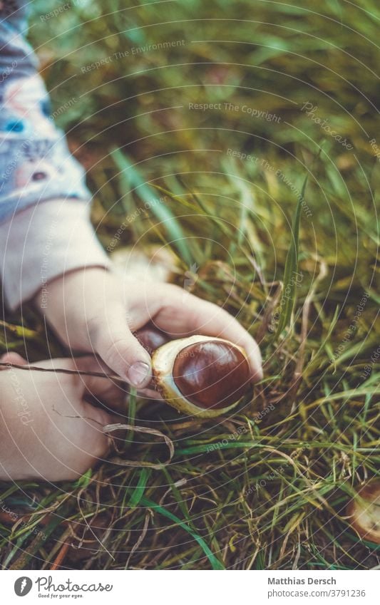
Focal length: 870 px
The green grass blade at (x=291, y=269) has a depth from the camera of 387 mm.
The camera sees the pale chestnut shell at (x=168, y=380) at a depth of 359 mm.
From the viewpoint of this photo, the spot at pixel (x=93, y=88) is 411 mm away.
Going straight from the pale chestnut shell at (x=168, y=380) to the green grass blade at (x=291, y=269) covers 77 mm.
